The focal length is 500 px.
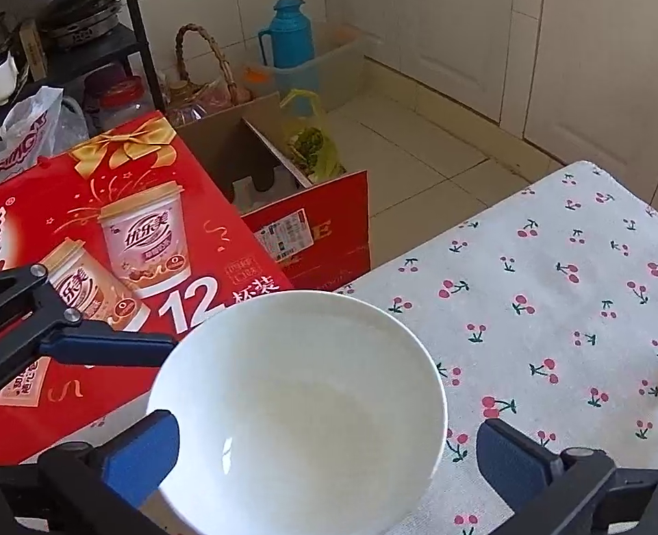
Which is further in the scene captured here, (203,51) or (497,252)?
(203,51)

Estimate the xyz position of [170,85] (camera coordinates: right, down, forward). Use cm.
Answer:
(-45.0, -52.5, 134.4)

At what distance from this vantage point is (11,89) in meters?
0.902

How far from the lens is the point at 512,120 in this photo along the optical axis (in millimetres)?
1199

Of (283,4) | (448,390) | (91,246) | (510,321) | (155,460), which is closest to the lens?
(155,460)

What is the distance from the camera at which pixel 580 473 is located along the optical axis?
79mm

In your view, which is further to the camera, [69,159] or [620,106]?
[620,106]

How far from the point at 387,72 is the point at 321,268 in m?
0.979

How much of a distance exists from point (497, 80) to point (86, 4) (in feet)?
3.373

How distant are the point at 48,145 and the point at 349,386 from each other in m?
0.903

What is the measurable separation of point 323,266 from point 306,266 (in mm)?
30

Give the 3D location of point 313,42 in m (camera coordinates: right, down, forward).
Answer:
(-0.047, -0.682, 1.441)

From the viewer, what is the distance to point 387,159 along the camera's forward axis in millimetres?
1352

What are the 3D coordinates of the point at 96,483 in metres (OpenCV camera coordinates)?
(-0.040, 0.037, 0.076)

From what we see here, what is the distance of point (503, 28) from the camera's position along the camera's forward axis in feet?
3.517

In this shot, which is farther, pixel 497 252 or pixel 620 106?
pixel 620 106

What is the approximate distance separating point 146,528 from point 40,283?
16.5 centimetres

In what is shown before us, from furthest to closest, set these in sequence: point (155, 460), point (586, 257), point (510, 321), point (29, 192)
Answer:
point (29, 192) → point (586, 257) → point (510, 321) → point (155, 460)

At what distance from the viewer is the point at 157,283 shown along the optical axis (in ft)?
1.104

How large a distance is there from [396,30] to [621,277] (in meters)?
1.326

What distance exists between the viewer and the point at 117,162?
444 millimetres

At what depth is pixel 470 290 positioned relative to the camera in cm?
27.9

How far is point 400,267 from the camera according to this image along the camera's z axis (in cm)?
29.5
